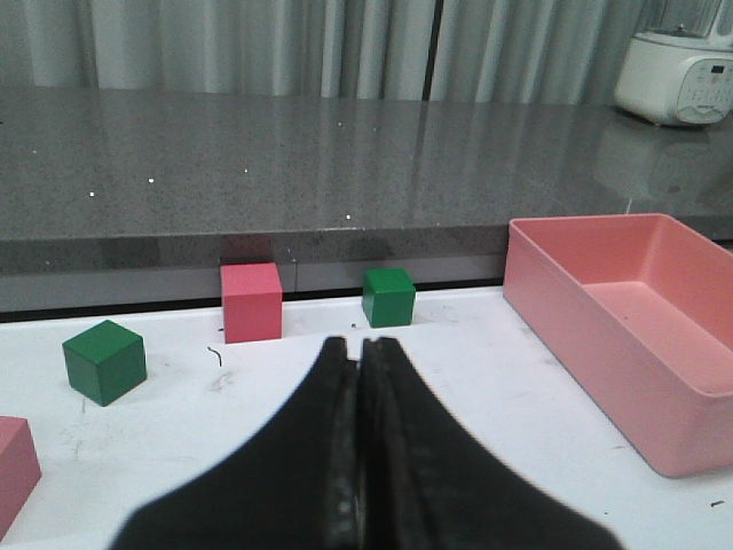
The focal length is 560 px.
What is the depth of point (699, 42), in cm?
118.1
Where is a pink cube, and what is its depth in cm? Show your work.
Pixel: (250, 285)
Edge pixels: (250, 263), (254, 340)
Apparent size = sqrt((254 - 250)^2 + (340 - 263)^2) = 77 px
Real size: about 8.3 cm
Distance = focal length * real size / apparent size = 560 * 8.3 / 77 = 60.4 cm
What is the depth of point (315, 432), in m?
0.080
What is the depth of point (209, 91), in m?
1.145
